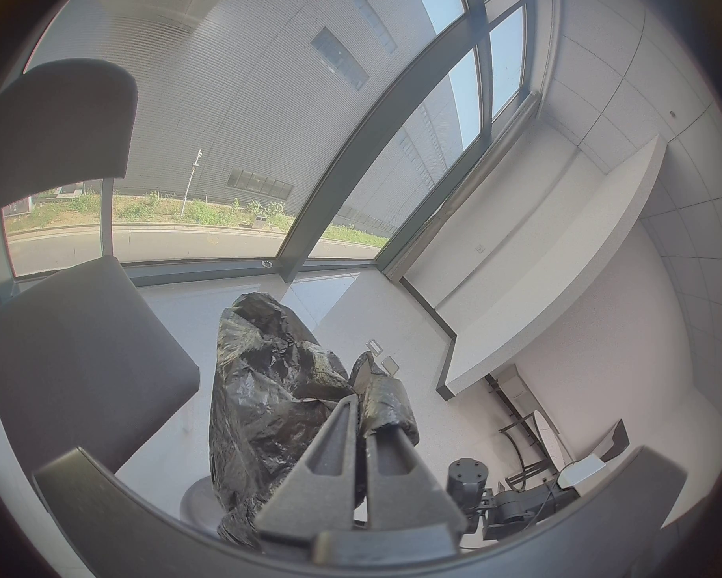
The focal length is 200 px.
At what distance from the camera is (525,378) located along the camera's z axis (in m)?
2.010

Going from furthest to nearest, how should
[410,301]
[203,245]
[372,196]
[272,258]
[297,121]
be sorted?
[410,301]
[372,196]
[272,258]
[203,245]
[297,121]

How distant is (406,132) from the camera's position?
3.777ft

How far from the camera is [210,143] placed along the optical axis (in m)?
0.522

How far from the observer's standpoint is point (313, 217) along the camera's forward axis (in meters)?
1.100

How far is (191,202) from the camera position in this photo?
24.94 inches

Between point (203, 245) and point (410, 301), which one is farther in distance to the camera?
point (410, 301)

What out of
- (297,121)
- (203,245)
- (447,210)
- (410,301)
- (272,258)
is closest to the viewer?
(297,121)

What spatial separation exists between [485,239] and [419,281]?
3.263ft

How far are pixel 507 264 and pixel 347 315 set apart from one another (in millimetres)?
2016

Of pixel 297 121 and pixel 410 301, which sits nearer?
pixel 297 121

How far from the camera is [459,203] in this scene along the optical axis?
2.074 metres

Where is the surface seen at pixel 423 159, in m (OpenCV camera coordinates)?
(0.550, -1.117, 1.551)

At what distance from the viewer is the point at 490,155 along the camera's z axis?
174.2 cm

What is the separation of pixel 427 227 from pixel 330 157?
5.306 feet

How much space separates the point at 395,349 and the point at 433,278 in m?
1.391

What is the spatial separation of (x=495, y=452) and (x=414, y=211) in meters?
2.623

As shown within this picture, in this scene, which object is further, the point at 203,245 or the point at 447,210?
the point at 447,210

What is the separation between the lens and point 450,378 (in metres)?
1.464

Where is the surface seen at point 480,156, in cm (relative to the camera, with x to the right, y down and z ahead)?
(132.6, -145.9, 181.2)

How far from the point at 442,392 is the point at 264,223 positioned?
171.9 cm

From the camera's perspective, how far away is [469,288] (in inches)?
93.66

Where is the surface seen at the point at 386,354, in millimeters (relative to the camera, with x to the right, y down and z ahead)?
(179, 466, 1408)
